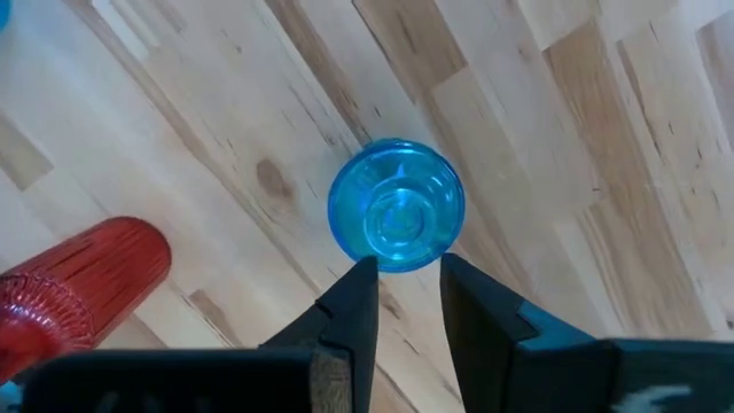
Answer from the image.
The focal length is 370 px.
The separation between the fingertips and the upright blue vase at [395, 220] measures 6.5 cm.
